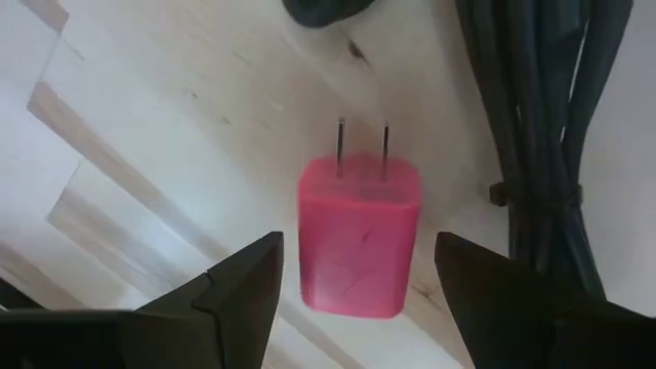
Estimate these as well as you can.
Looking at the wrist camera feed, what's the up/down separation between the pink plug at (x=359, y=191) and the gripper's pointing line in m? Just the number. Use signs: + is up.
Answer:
+0.02
